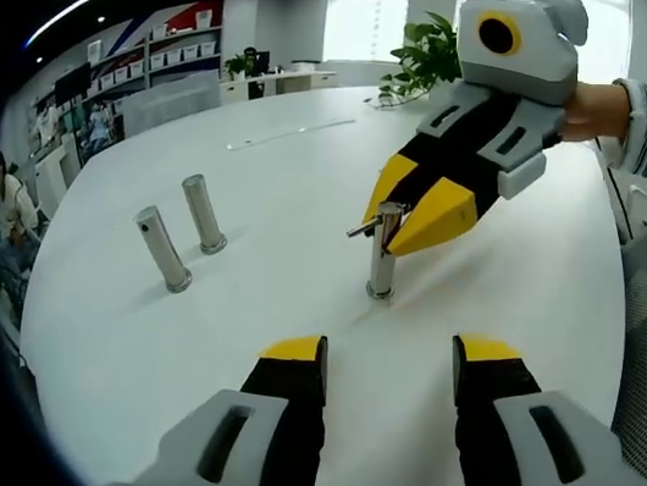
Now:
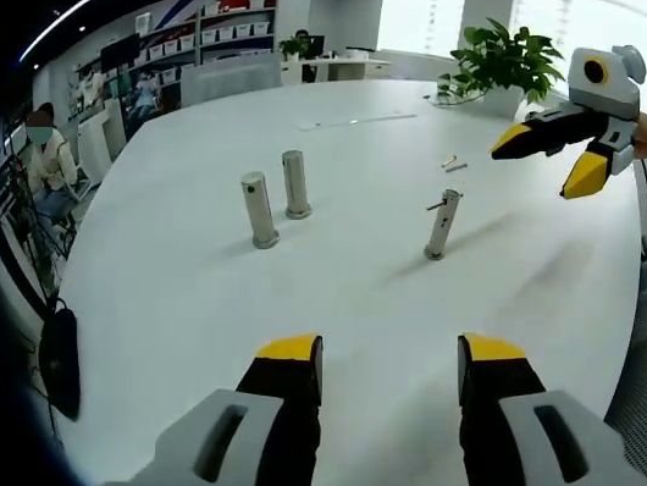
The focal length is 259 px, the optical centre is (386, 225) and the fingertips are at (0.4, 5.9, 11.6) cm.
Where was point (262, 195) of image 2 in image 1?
[160, 232]
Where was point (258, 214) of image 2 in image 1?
[161, 254]
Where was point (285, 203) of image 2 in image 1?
[197, 236]
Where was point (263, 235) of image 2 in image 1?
[172, 277]
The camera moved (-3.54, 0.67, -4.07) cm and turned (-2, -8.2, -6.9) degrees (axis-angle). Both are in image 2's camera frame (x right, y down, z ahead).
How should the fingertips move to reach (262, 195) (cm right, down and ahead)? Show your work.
Match in image 1: (160, 232)
Lens distortion: too large to triangulate
Estimated depth: about 18.5 cm
Right of the camera: about -9.6 cm
Down from the camera: about -2.4 cm
From the fingertips = (right, down, depth) - fingertips = (-9.6, -2.4, 18.5) - (0.4, 5.9, 11.6) = (-10.0, -8.3, 6.9) cm
If I closed now, would that point be between the fingertips? no
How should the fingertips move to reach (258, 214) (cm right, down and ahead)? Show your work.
Match in image 1: (161, 254)
Lens distortion: too large to triangulate
Estimated depth: about 19.1 cm
Right of the camera: about -10.3 cm
Down from the camera: about -0.9 cm
From the fingertips = (right, down, depth) - fingertips = (-10.3, -0.9, 19.1) - (0.4, 5.9, 11.6) = (-10.7, -6.8, 7.5) cm
If I closed now, would that point be between the fingertips? no
